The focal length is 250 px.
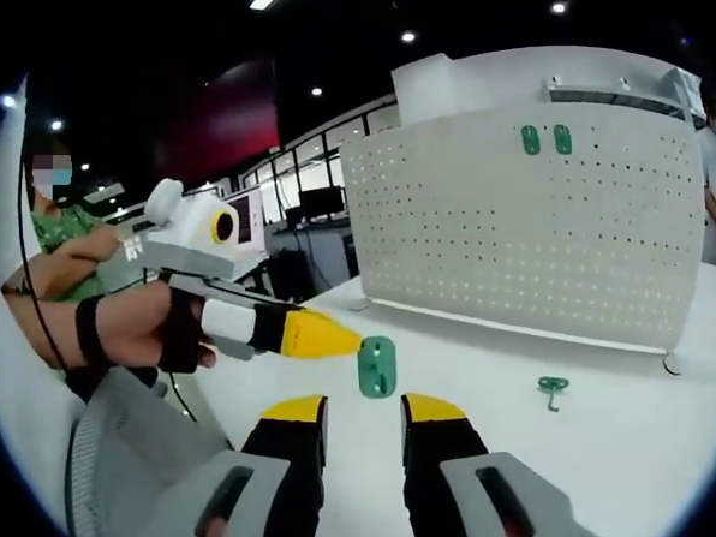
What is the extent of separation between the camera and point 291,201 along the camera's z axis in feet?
18.33

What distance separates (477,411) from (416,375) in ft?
0.36

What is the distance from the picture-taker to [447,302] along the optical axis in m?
0.46

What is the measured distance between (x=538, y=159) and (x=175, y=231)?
0.42 meters

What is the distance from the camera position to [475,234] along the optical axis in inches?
15.15

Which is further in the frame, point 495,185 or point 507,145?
point 495,185

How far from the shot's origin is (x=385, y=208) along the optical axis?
0.50 meters

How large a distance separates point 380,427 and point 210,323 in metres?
0.23

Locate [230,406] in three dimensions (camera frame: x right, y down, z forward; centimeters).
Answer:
(-19.9, 21.0, 31.3)

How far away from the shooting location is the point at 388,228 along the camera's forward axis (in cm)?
50.9

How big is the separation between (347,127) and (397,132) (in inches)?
169.47

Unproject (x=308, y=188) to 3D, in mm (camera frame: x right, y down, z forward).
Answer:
(-1076, -1739, 5223)

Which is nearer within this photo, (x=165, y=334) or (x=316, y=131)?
(x=165, y=334)

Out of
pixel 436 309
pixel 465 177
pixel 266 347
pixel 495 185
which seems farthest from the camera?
pixel 436 309

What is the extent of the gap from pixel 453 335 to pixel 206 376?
0.47 m

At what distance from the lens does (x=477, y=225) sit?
0.38 meters

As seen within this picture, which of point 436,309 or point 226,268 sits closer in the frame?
point 226,268

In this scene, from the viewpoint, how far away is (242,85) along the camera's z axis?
1.814ft

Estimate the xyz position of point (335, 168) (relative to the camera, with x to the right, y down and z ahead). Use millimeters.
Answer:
(-428, -1903, 4576)

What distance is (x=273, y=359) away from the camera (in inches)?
17.04

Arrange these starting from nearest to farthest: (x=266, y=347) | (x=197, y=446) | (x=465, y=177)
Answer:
(x=266, y=347) < (x=197, y=446) < (x=465, y=177)

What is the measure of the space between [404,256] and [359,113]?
4.17 metres

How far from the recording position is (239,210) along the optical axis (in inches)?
31.44
